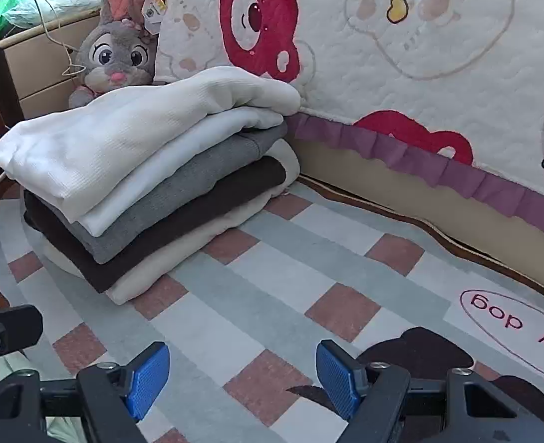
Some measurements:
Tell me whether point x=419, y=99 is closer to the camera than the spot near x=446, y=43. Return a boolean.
False
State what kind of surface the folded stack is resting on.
The stack is resting on a fabric-covered surface that looks like a bed.
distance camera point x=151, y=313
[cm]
44.1
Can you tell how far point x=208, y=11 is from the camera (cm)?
65.6
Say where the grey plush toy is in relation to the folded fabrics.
The grey plush toy is behind the stack of folded fabrics, at the upper left.
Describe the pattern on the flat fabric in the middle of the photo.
It has a checked pattern of brown, grey-blue and pale squares.
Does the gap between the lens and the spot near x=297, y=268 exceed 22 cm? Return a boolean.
True
